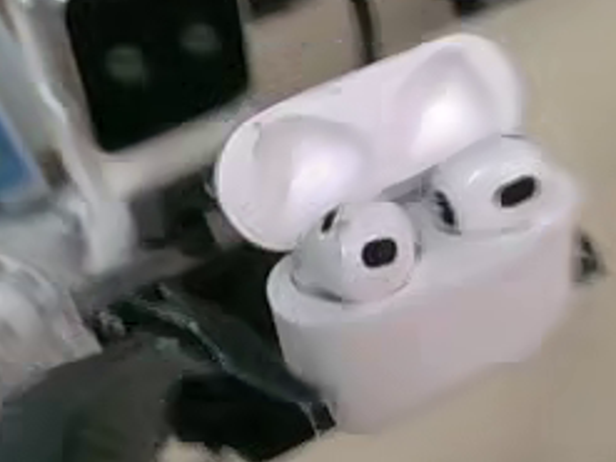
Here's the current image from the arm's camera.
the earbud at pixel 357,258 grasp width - 0.019 meters.
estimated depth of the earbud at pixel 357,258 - 0.147 meters.
